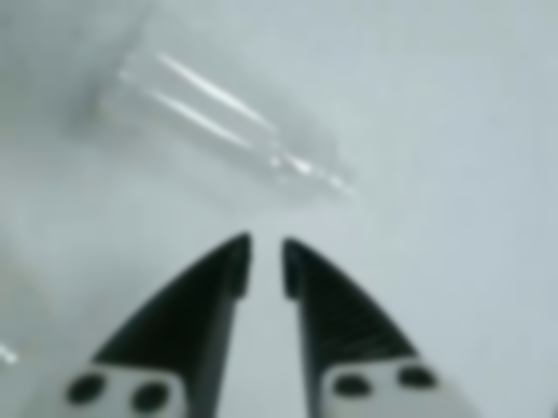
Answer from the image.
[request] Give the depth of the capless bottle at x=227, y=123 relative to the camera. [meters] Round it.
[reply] 0.18 meters.
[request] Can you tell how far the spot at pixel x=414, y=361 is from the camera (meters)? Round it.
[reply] 0.08 meters.
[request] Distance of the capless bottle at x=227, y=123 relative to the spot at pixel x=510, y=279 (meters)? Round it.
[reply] 0.22 meters.
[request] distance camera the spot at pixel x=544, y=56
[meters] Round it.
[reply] 0.23 meters.
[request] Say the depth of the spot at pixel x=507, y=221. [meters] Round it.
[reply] 0.26 meters.
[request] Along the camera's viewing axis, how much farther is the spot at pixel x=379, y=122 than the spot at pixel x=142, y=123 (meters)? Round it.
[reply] 0.04 meters.
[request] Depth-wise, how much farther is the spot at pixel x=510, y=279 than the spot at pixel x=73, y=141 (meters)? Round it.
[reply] 0.11 meters.
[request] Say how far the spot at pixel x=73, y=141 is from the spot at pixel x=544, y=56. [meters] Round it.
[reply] 0.26 meters.
